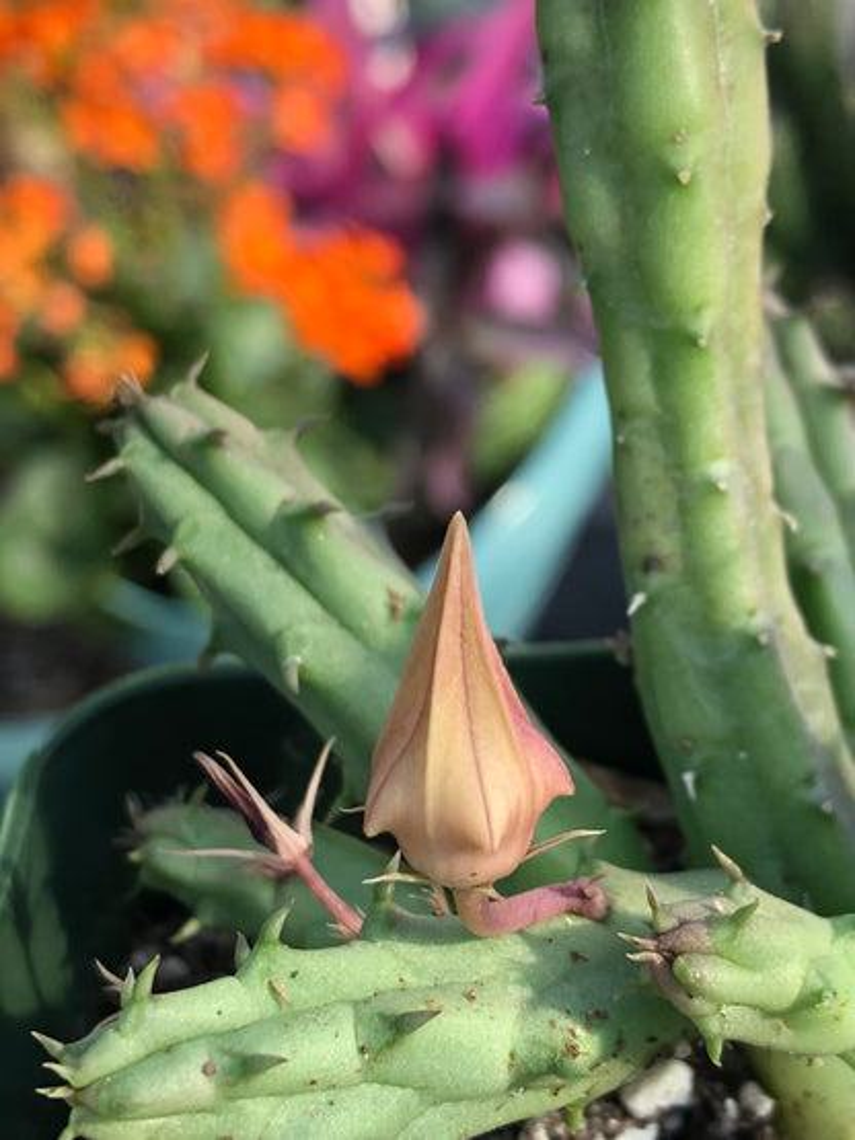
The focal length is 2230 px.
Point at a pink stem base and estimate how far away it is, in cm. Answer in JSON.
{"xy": [529, 906], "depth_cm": 16.5}
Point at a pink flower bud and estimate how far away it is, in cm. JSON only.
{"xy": [459, 744], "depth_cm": 14.7}
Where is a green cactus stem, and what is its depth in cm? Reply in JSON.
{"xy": [282, 576], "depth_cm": 19.0}
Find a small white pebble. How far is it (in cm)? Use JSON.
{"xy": [658, 1089], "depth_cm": 18.9}
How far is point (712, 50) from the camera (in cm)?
17.5
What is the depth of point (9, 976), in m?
0.193
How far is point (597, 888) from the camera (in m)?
0.173
